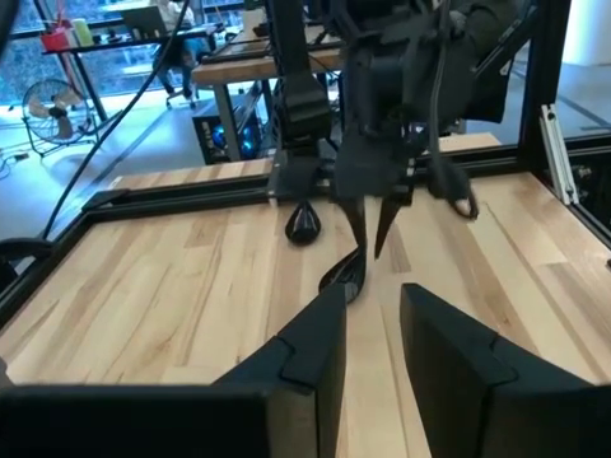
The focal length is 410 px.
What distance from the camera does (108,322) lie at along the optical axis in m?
0.490

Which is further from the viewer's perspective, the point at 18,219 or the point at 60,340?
the point at 18,219

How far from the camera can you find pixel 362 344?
39.8 cm

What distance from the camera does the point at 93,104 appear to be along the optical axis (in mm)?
4035

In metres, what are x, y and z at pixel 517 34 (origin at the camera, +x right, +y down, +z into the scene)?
(0.285, -0.262, 0.532)

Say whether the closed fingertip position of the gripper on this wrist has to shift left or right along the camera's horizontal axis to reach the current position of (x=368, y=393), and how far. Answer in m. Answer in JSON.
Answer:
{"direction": "right", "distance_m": 0.036}

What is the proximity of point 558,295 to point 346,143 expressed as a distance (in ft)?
0.894

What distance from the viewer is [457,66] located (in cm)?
30.8

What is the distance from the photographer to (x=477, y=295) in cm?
42.6

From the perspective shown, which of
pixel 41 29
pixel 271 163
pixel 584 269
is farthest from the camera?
pixel 41 29

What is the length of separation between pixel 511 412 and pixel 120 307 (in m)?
0.526

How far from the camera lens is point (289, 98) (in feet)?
1.920

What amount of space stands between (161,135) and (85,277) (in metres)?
3.526

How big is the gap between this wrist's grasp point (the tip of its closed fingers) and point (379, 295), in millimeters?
354

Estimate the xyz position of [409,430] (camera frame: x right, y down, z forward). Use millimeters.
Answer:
(82, 159, 316)

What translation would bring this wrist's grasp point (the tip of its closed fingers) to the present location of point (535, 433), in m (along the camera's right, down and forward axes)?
(0.008, 0.004, -0.063)

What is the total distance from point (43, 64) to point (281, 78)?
4.373 metres

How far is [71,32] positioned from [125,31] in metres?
0.454

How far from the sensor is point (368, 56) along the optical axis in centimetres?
33.2

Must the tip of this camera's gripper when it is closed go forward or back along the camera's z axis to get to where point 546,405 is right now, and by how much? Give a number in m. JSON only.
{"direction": "back", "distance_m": 0.065}

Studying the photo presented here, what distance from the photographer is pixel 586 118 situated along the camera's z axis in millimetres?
2710

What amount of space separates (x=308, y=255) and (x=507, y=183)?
1.092 ft

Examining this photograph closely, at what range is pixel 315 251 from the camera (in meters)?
0.544

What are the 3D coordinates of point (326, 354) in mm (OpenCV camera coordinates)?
(4, 21, 68)

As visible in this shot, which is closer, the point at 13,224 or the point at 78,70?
the point at 13,224

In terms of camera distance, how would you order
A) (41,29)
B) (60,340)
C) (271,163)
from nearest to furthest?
(60,340), (271,163), (41,29)
